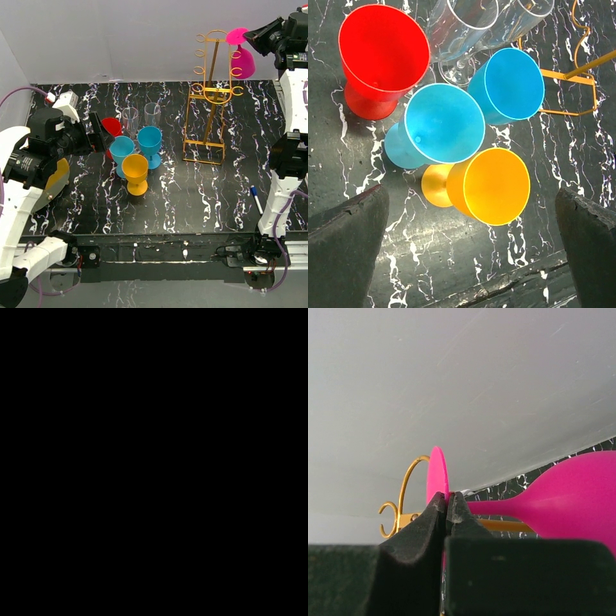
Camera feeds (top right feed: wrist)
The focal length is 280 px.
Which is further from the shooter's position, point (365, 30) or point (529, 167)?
point (529, 167)

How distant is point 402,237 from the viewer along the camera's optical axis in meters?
0.412

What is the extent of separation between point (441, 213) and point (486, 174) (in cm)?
12.6

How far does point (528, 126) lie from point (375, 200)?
1.423 ft

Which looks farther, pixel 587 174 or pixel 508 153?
pixel 587 174

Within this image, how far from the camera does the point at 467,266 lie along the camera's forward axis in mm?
447

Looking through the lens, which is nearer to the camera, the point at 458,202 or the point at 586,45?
the point at 458,202

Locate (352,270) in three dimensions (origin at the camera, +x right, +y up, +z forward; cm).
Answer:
(-4.1, -4.4, 10.5)

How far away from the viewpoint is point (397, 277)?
404mm

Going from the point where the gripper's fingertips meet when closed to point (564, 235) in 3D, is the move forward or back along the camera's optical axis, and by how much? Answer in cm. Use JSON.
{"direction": "back", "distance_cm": 1.9}

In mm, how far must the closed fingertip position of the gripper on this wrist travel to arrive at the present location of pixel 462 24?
168

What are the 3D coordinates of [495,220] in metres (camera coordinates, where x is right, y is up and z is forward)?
(0.037, -0.073, 0.301)

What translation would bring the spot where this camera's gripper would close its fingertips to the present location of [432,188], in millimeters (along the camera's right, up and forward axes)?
(-51, -34, 284)

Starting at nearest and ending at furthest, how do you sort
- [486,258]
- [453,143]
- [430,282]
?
[453,143] < [430,282] < [486,258]

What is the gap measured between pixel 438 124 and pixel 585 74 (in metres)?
0.407

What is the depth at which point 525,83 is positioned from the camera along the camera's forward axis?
352mm

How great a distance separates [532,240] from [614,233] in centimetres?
44.7

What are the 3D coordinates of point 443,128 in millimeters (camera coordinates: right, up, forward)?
(-23, 33, 354)

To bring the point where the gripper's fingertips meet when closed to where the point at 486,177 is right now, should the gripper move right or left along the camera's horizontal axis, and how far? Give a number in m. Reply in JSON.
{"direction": "right", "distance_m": 0.026}

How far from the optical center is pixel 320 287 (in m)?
0.085

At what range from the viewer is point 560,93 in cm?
56.3

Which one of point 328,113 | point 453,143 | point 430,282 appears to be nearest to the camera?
point 453,143

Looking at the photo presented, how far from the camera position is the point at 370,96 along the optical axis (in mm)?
287

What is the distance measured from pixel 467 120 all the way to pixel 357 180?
7.45 inches

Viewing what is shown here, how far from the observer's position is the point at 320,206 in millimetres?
375

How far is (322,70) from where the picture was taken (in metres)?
0.392

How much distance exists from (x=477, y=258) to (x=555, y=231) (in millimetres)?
171
